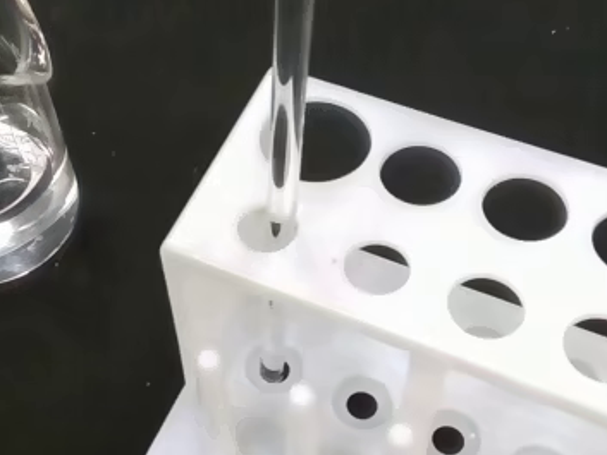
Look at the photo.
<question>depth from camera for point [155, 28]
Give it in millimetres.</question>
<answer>~433 millimetres</answer>
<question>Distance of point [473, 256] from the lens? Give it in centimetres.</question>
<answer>~26.7 centimetres</answer>
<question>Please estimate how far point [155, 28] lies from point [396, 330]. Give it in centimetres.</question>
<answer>~22.3 centimetres</answer>
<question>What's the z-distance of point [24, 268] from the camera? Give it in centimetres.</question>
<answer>~36.1 centimetres</answer>
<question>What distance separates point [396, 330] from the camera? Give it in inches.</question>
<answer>~10.1 inches</answer>
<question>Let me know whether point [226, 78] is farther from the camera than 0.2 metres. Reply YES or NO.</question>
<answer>YES</answer>
